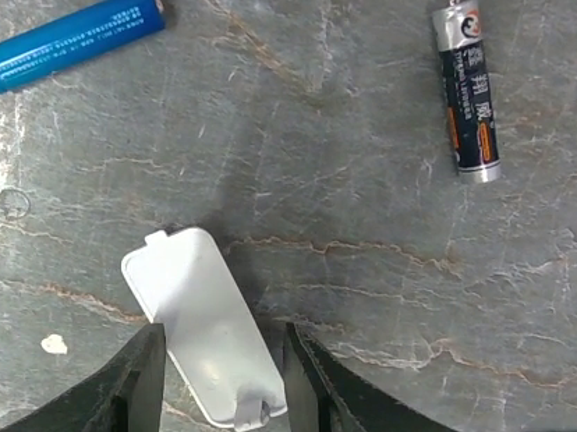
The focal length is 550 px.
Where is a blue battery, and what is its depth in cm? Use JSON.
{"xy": [110, 24], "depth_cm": 11.9}
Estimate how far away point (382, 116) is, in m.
0.14
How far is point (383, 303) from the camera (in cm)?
15.3
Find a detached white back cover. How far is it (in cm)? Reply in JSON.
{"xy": [181, 282], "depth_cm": 14.4}
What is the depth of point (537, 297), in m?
0.15
